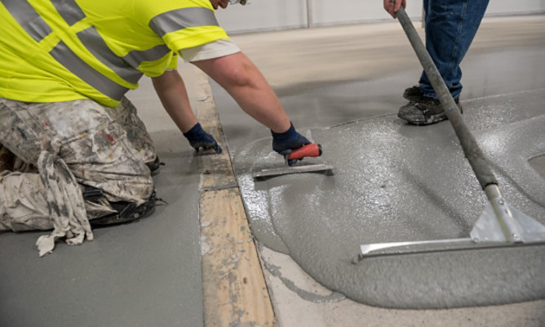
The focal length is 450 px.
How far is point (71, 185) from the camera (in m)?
1.682
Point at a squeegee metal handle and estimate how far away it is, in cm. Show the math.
Pixel: (449, 105)
Opposite edges: (400, 8), (489, 183)
Span in pixels = sqrt((489 - 400)^2 + (183 - 8)^2) = 196 px
True span ≈ 77.0 cm
Distance from the camera = focal length * true span / span in pixels = 450 * 77.0 / 196 = 176.8 cm
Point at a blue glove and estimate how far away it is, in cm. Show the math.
Pixel: (288, 142)
Opposite edges: (272, 146), (306, 138)
Span in pixels = sqrt((306 - 272)^2 + (146 - 138)^2) = 35 px
True span ≈ 14.8 cm
Distance from the camera = focal length * true span / span in pixels = 450 * 14.8 / 35 = 190.3 cm
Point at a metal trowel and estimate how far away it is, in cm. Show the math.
Pixel: (297, 168)
Opposite edges: (252, 175), (334, 167)
Span in pixels = sqrt((334 - 252)^2 + (175 - 167)^2) = 82 px
True span ≈ 35.9 cm
Distance from the camera = focal length * true span / span in pixels = 450 * 35.9 / 82 = 197.0 cm
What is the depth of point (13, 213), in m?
1.711
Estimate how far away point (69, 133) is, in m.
1.724
